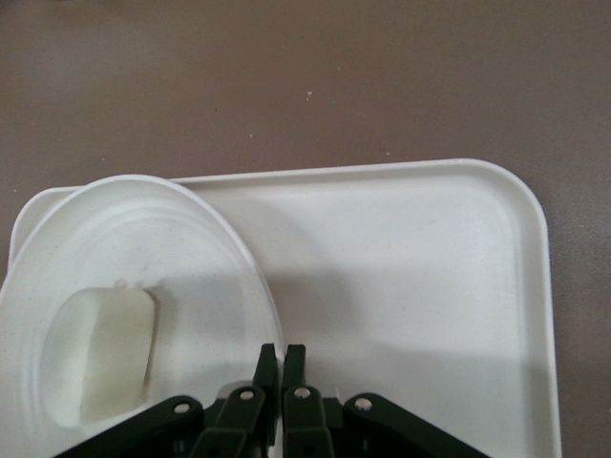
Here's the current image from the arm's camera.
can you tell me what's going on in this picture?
a black gripper is reaching over a white plate with a pale, rounded item on it, and the plate overlaps a white tray on a brown surface.
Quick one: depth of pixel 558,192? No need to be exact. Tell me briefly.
Measured from the camera, pixel 558,192 is 16 centimeters away.
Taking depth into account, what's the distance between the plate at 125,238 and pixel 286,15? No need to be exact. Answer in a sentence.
A straight line from the plate at 125,238 to pixel 286,15 would be 15 centimeters long.
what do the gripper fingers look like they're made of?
black plastic or metal
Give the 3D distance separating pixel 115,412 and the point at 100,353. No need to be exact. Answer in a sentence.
The distance of pixel 115,412 from the point at 100,353 is about 3 centimeters.
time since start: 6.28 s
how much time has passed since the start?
it's been 6.28 seconds since the start.
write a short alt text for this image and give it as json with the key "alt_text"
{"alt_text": "a black gripper above a round white plate holding a pale block-like item, next to a white tray on a brown surface"}
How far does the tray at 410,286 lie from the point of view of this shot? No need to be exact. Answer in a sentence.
Seen from the camera, the tray at 410,286 lies at a depth of 17 centimeters.
